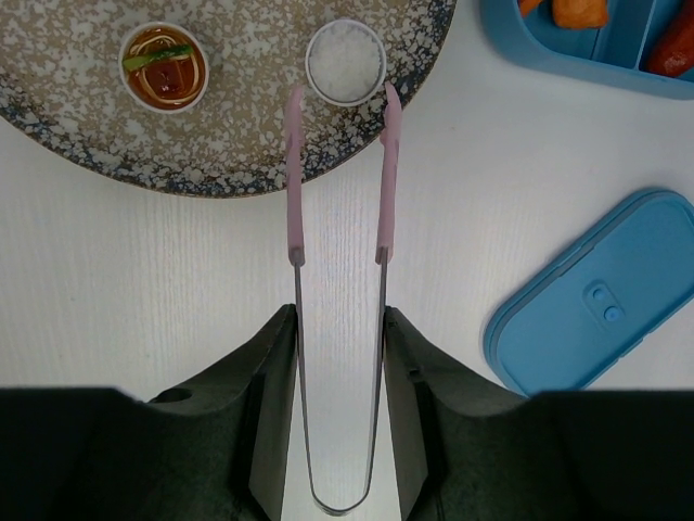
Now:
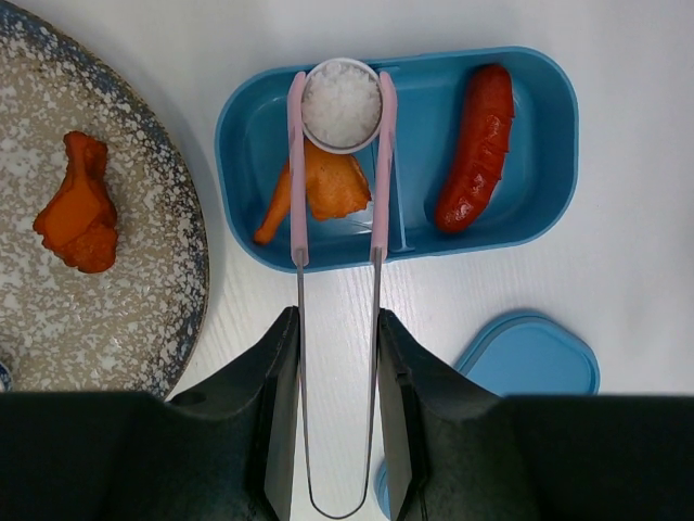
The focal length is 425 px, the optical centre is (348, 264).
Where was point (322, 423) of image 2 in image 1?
[465, 246]
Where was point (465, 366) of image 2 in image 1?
[609, 224]
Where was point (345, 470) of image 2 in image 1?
[467, 303]
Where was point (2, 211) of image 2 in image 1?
out of view
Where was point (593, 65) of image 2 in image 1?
out of view
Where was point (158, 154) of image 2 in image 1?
out of view
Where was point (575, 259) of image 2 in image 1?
out of view
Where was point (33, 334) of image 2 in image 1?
[234, 45]
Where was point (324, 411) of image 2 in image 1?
[472, 234]
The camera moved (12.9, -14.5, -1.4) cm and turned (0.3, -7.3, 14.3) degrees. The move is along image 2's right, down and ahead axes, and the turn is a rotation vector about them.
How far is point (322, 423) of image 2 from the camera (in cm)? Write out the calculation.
Match in image 1: (465, 246)
Lens distortion: small
With the camera's turn undone = (465, 246) rotated by (-0.3, 7.3, -14.3) degrees = (517, 211)
Parallax in y = 211 - 423 = -212 px
Pixels from centre = 211 - 264 = -53 px
Depth = (focal length * move down - pixels from centre * move ahead) / parallax = (425 * (-14.5) - (-53) * (-1.4)) / (-212) = (-6162.5 - 74.2) / (-212) = -6236.7 / (-212) = 29.4 cm
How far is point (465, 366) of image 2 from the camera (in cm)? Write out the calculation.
Match in image 1: (609, 224)
Lens distortion: small
With the camera's turn undone = (609, 224) rotated by (-0.3, 7.3, -14.3) degrees = (669, 147)
Parallax in y = 147 - 366 = -219 px
Pixels from centre = 147 - 264 = -117 px
Depth = (focal length * move down - pixels from centre * move ahead) / parallax = (425 * (-14.5) - (-117) * (-1.4)) / (-219) = (-6162.5 - 163.8) / (-219) = -6326.3 / (-219) = 28.9 cm
